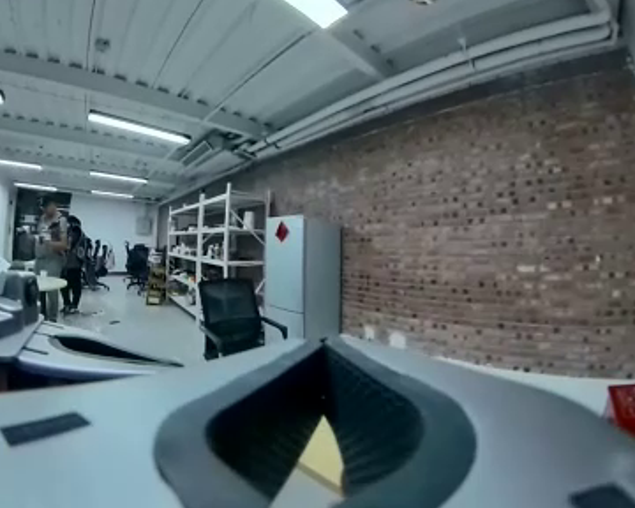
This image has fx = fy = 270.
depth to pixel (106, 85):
185 cm
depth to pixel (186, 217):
470 cm
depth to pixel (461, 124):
173 cm
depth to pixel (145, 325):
340 cm
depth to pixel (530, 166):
143 cm
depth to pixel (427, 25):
140 cm
